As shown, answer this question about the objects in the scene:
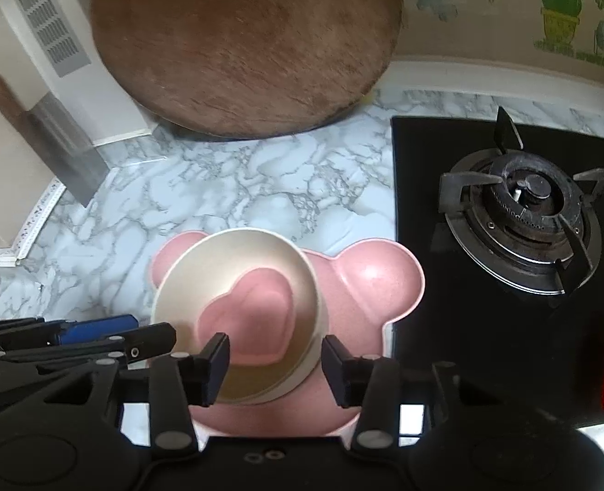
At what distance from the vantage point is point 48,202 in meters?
0.435

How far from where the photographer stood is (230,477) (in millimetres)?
46

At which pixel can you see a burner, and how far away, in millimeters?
(527, 220), 274 millimeters

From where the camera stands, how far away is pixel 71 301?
0.381 m

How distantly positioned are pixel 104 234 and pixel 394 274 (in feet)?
1.329

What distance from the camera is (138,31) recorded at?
32.8 centimetres

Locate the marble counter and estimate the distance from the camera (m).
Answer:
(237,179), 0.448 m

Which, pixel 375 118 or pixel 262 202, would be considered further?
pixel 375 118

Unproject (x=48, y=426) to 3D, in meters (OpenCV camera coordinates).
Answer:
(-0.050, 0.035, 0.046)

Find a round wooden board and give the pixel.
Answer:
(247, 37)

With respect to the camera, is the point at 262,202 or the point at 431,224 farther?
the point at 262,202

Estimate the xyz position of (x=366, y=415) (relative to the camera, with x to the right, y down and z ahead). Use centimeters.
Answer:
(1.4, 3.6, 6.6)

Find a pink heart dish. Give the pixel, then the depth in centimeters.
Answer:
(256,317), 23.2 centimeters

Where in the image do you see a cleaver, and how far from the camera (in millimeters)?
[48, 133], 407 millimeters

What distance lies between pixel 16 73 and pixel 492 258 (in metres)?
0.676

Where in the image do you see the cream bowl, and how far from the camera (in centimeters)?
(191, 289), 23.2 centimeters

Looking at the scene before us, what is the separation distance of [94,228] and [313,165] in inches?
13.50

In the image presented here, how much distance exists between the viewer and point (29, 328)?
0.146 metres

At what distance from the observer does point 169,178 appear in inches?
19.08

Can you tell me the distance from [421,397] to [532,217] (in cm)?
27.7

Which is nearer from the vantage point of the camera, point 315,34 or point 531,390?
point 531,390

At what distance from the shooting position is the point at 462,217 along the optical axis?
33.3cm

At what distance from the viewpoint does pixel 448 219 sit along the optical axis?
335 millimetres
